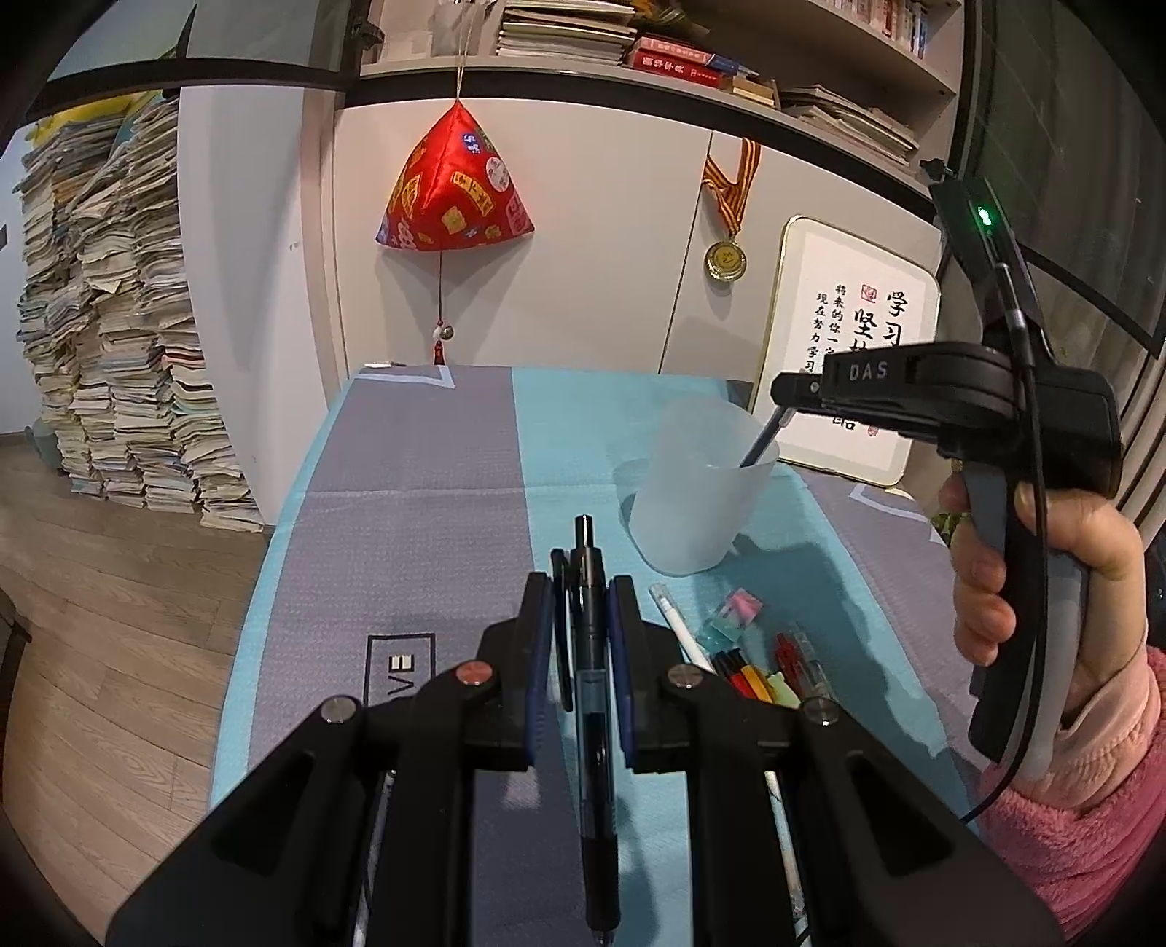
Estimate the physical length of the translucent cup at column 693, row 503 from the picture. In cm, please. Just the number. 11.7
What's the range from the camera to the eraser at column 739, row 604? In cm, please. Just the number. 25.9
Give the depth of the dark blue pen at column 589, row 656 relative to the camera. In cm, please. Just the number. 11.4
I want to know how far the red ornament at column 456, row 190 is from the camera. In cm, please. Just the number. 37.9
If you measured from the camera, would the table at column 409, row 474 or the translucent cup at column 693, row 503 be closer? translucent cup
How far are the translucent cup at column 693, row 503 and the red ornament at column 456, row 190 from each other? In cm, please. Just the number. 38.8
